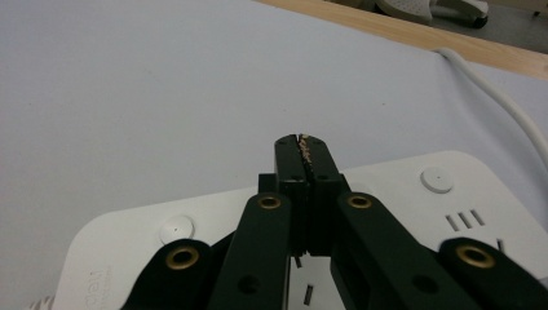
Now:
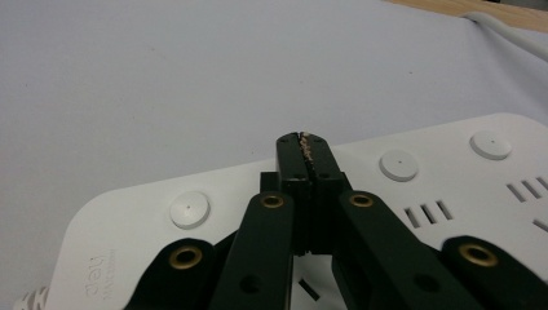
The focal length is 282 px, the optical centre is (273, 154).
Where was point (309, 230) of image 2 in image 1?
on the gripper
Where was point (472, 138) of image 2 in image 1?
[422, 173]
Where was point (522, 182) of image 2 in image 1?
[458, 214]
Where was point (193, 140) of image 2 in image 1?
[183, 162]
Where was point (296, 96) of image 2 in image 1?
[279, 123]
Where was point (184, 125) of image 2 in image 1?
[175, 148]
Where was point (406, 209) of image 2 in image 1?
hidden
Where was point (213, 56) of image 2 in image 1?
[206, 81]
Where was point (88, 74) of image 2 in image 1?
[88, 94]
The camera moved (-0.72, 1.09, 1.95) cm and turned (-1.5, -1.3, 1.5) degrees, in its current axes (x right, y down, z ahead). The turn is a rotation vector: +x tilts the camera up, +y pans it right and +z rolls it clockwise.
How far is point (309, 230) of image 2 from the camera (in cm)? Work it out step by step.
Match in image 1: it moves with the camera, so can't triangulate
Depth ≈ 8.0 cm
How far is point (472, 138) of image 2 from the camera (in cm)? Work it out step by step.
Match in image 1: (422, 173)
Lens distortion: small
Without the rotation = (422, 173) rotated by (1.5, 1.3, -1.5) degrees = (430, 162)
Shift in x = 430 - 472 = -42 px
Pixels from centre = 430 - 273 = 157 px
Depth = (focal length · move right - pixels from centre · move ahead) / shift = (282 · (-0.72) - 157 · 1.95) / (-42) = (-203.04 - 306.15) / (-42) = -509.19 / (-42) = 12.1 cm
